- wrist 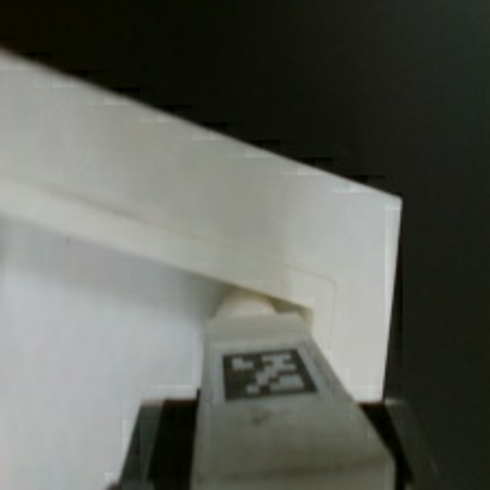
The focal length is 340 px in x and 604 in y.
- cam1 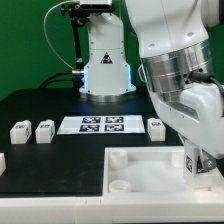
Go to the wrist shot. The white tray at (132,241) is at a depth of 11 centimetres.
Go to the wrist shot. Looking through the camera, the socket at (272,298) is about 12 centimetres away.
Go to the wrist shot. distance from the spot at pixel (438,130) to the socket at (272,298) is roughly 9 centimetres
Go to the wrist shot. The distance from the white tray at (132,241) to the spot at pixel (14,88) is 5 centimetres.
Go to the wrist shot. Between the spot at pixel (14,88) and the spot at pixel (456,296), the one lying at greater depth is the spot at pixel (456,296).
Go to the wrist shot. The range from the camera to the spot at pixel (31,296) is 14 centimetres.
